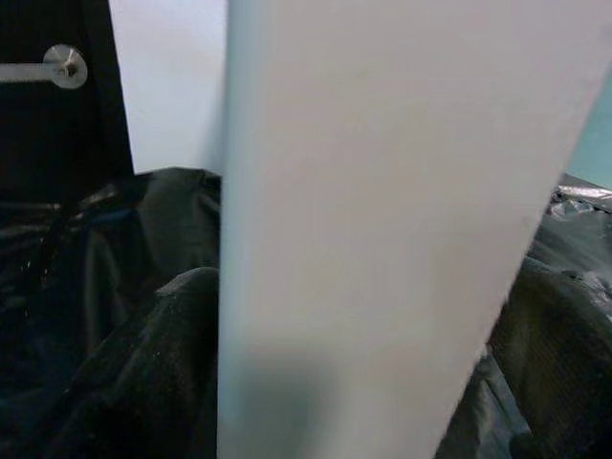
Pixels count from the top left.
Query: distance from camera to the spot at (68, 224)?
Result: around 15.3 in
Query: How far does the spot at (333, 26) lie from the point of view of this shot?
Result: around 2.0 in
Query: Depth reading at the spot at (336, 407)?
Result: around 2.9 in
Query: Camera-to-spot at (278, 379) range?
Result: around 2.8 in
Query: How far does the spot at (564, 136) lie from the point of view of this shot?
Result: around 2.3 in
